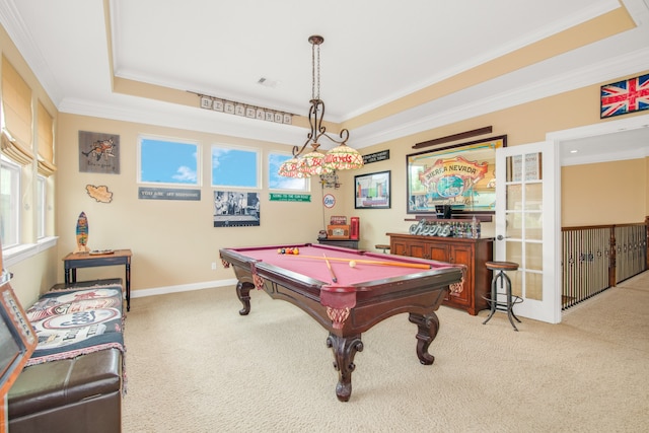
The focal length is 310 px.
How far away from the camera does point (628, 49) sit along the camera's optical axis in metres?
2.77

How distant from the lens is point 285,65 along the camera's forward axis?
3648mm

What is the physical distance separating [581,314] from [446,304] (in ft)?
4.96

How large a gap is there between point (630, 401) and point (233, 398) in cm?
256

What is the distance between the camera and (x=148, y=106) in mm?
4254

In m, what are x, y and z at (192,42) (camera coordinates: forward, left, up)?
(3.15, 1.35, 1.78)

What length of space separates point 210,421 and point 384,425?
39.8 inches

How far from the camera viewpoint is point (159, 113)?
4.48 meters

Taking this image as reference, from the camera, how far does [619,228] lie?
538 cm

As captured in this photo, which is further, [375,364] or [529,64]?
[529,64]

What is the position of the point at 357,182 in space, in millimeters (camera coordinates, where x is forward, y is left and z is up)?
(6164, -659, 690)

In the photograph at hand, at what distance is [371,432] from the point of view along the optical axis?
1702mm

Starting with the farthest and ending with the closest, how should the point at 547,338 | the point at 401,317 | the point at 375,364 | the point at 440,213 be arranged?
the point at 440,213, the point at 401,317, the point at 547,338, the point at 375,364

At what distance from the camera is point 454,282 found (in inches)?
92.4

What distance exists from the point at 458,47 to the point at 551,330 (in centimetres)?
309

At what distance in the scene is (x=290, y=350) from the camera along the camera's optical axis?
273 centimetres

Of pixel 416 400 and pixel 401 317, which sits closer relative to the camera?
pixel 416 400

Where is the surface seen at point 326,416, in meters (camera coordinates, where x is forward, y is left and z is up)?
(1.85, -0.01, -1.20)

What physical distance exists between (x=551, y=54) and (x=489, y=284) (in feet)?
8.33

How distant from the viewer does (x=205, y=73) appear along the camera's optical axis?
386 centimetres

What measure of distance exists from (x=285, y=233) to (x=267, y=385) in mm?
3666

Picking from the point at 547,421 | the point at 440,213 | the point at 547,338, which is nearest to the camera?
the point at 547,421

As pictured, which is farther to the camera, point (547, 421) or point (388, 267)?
point (388, 267)
